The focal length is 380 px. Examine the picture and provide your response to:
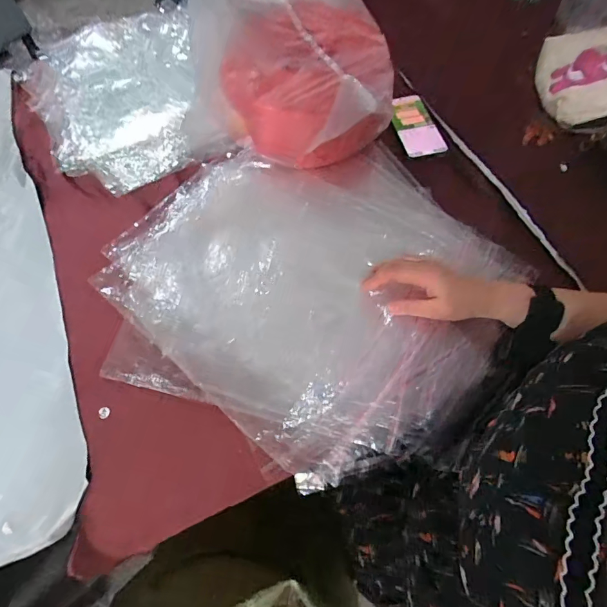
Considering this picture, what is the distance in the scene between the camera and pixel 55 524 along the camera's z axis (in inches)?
17.21

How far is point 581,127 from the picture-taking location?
0.676 m

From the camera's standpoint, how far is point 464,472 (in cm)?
33.1

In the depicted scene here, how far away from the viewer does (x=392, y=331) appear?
510 mm

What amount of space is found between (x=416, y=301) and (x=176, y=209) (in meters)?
0.379

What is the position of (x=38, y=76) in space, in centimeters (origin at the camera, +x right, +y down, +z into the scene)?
(-58.5, -50.1, 84.8)

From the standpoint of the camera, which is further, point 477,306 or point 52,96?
point 52,96

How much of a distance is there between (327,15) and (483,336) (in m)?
0.614

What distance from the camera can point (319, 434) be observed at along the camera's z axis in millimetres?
441

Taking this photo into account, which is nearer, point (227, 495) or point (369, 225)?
point (227, 495)

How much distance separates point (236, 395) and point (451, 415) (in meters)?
0.259

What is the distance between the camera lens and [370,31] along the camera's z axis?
2.343ft

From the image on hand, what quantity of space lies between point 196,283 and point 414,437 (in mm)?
350

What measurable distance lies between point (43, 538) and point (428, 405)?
1.525ft

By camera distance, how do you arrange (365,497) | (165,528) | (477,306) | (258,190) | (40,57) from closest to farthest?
(165,528) → (477,306) → (365,497) → (258,190) → (40,57)

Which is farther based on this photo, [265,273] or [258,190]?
[258,190]

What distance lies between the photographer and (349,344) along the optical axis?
0.506m

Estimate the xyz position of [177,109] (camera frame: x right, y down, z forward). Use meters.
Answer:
(-0.241, -0.371, 0.737)

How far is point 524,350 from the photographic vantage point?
474 millimetres

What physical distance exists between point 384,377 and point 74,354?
0.415 m

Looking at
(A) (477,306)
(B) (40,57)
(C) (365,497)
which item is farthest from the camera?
(B) (40,57)

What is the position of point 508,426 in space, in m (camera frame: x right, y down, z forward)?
(0.164, 0.099, 0.308)

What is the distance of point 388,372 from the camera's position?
1.570ft
